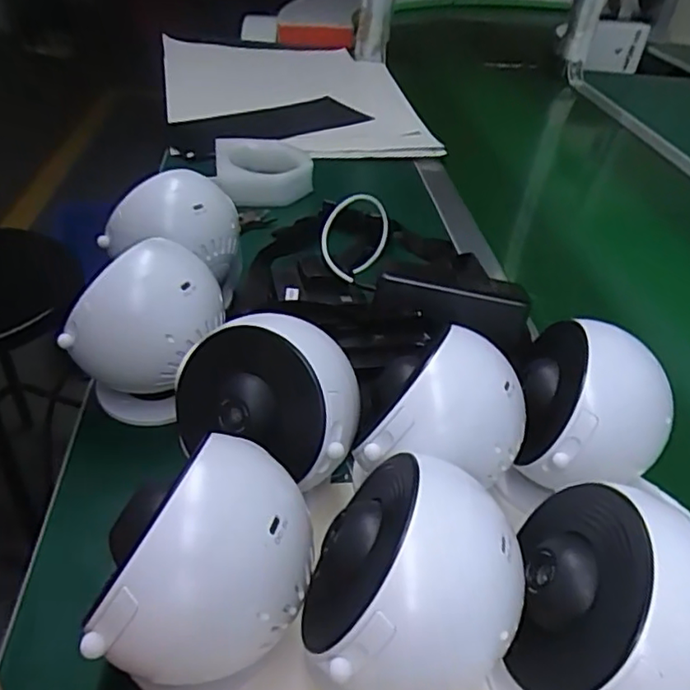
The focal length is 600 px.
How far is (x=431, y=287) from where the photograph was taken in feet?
1.65

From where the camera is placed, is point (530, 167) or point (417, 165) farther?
point (530, 167)

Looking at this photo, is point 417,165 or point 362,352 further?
point 417,165

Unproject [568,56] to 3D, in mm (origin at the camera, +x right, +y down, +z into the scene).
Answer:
(489, -631, 1318)

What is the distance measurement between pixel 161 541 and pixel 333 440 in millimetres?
108

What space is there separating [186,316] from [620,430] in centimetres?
27.0

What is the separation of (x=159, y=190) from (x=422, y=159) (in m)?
0.51

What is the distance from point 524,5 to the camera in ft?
7.31

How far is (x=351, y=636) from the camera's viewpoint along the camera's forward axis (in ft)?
0.78

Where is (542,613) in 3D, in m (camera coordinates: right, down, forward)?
(0.087, 0.119, 0.267)

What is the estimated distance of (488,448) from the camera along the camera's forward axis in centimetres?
33.2

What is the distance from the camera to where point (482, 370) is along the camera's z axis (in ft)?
1.14

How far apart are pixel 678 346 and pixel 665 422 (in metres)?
1.71

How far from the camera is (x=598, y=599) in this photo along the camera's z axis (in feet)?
0.84

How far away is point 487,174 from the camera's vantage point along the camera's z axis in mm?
1458

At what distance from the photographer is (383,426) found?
0.33 meters

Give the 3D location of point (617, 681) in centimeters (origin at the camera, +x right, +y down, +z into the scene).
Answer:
(10.4, 12.8, 23.0)

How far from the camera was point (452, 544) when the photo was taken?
0.25 m

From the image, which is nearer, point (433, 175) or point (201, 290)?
point (201, 290)

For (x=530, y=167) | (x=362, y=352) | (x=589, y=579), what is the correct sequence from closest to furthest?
(x=589, y=579), (x=362, y=352), (x=530, y=167)

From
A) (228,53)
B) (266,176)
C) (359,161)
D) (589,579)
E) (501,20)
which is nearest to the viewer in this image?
(589,579)

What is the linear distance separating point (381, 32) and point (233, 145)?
2.148ft

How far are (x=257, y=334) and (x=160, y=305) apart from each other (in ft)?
0.27
